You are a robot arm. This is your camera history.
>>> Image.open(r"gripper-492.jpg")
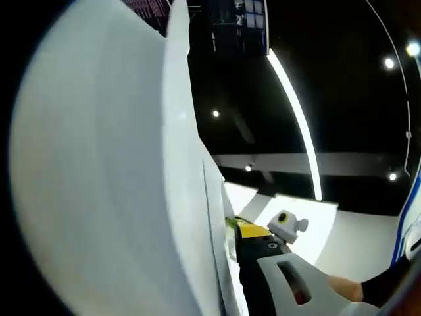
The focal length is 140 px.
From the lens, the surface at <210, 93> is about 2.99 meters away.
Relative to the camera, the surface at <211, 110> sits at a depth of 3.32 meters.
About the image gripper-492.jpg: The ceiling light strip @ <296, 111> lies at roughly 1.60 meters from the camera.
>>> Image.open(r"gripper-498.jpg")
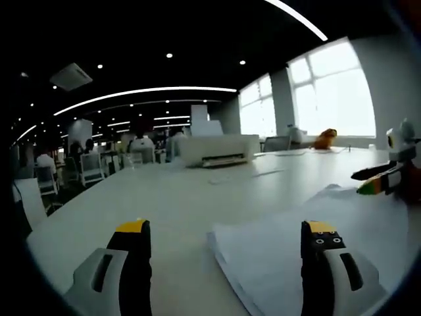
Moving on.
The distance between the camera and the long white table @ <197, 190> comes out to 0.33 meters.
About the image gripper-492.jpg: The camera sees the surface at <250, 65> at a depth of 1.96 meters.
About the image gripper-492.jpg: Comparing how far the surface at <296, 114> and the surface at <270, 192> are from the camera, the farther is the surface at <270, 192>.
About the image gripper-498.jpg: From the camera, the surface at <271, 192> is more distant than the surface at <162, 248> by 0.16 meters.
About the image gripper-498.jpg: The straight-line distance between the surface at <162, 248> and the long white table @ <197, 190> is 0.20 meters.
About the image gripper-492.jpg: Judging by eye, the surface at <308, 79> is 1.57 meters from the camera.
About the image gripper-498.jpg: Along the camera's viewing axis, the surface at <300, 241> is 0.12 meters out.
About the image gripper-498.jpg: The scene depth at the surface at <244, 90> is 4.24 meters.
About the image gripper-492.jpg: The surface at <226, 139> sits 3.70 meters from the camera.
